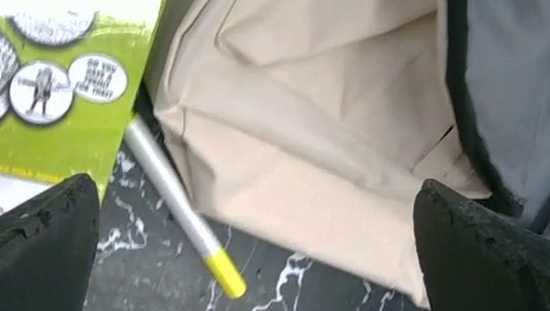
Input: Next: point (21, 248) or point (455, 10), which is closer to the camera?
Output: point (21, 248)
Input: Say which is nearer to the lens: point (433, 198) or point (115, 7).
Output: point (433, 198)
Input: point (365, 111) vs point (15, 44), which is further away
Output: point (365, 111)
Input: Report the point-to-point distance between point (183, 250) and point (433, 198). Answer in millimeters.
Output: about 218 millimetres
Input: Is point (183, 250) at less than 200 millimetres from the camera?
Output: no
